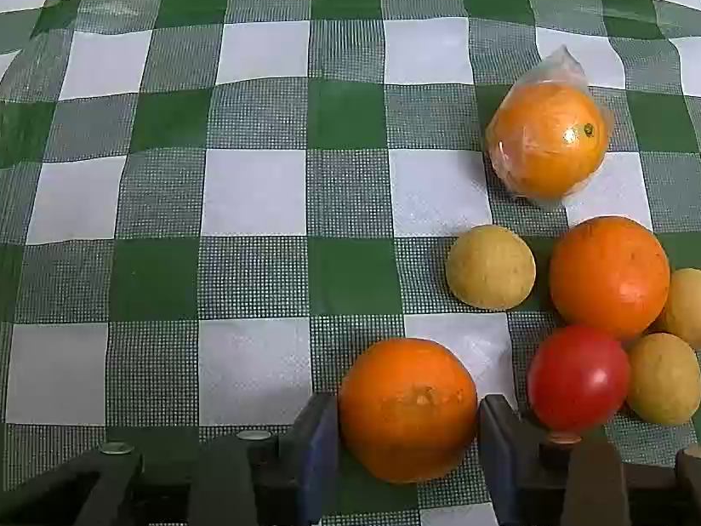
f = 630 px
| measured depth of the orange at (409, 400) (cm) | 14.3 |
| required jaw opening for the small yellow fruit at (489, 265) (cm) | 2.7 |
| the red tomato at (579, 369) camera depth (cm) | 16.9 |
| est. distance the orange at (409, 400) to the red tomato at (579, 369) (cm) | 5.4 |
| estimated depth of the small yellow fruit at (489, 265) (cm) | 18.3 |
